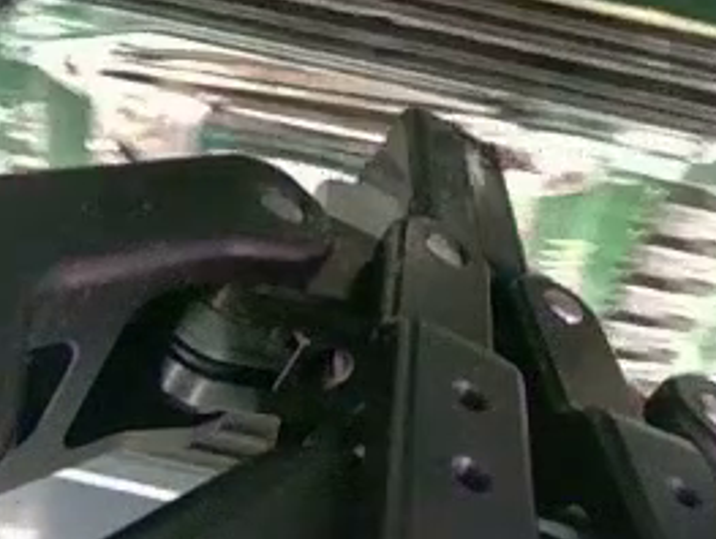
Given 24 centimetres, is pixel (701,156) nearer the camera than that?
yes
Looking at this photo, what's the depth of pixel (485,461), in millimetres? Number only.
85
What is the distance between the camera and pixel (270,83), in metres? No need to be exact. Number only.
0.19
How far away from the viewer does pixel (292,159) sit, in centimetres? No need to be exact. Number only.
20
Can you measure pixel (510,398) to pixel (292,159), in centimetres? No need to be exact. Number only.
11
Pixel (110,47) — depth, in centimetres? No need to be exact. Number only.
19
